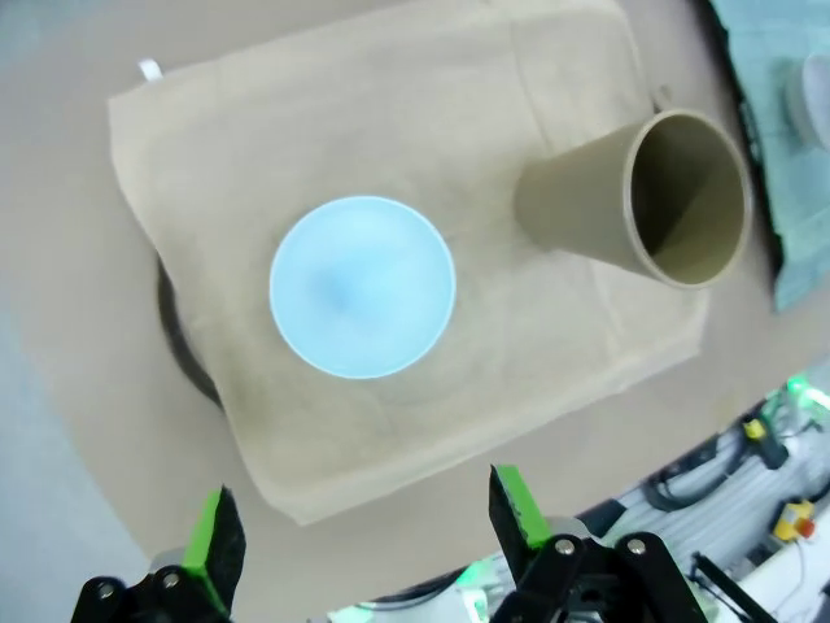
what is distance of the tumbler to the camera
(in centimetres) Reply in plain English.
About 26.7 cm.

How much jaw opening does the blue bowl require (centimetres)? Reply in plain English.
About 11.6 cm across.

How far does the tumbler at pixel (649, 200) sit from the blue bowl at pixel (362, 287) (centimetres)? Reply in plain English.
About 19.7 cm, straight-line.

